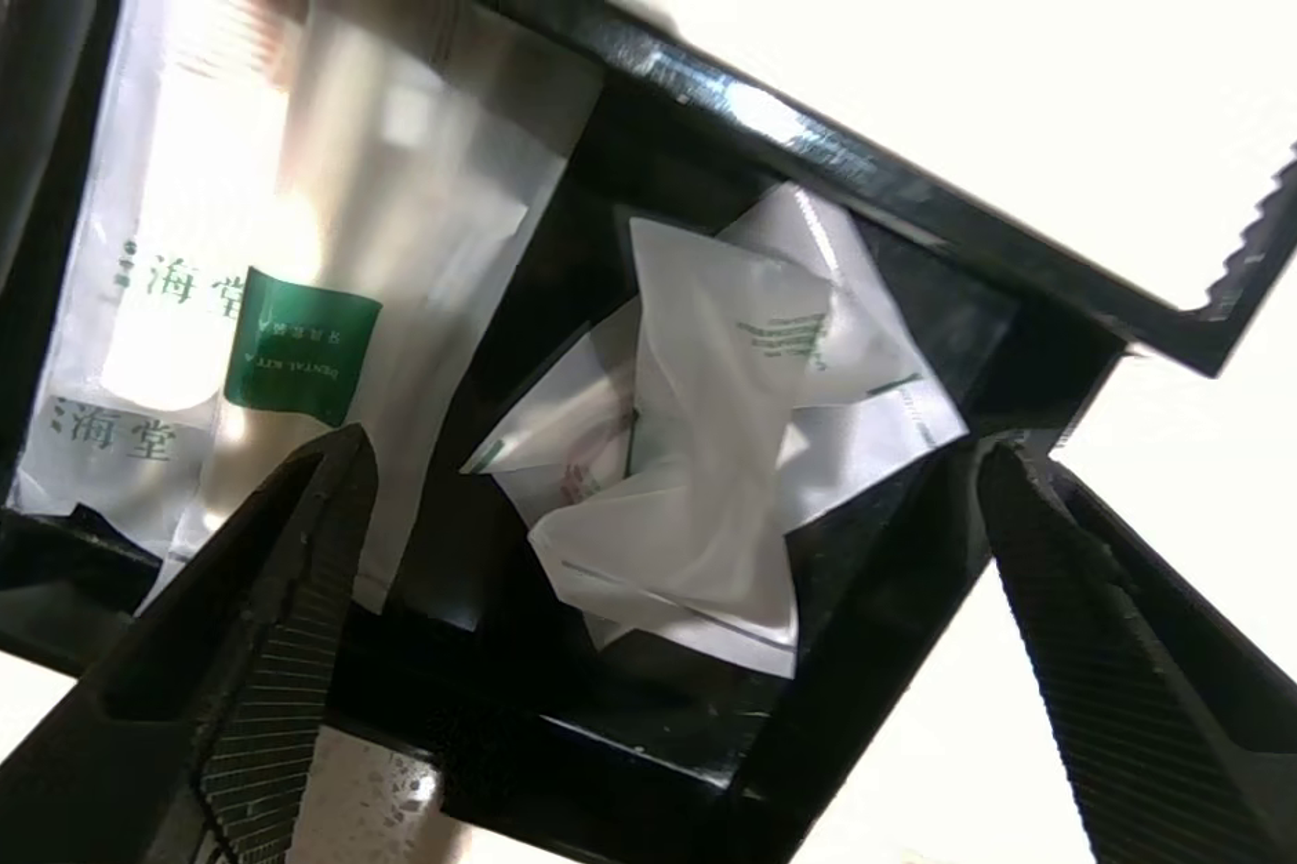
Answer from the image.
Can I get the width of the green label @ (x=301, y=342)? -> 0.025 meters
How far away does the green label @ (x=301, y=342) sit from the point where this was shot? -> 0.180 meters
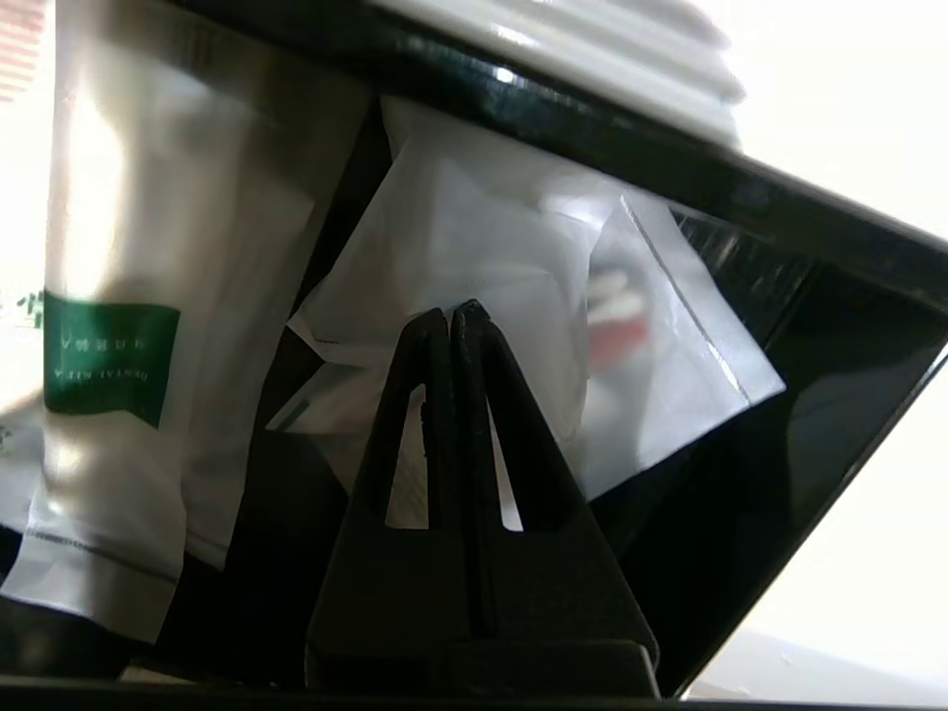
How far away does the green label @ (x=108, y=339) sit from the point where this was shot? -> 0.131 meters
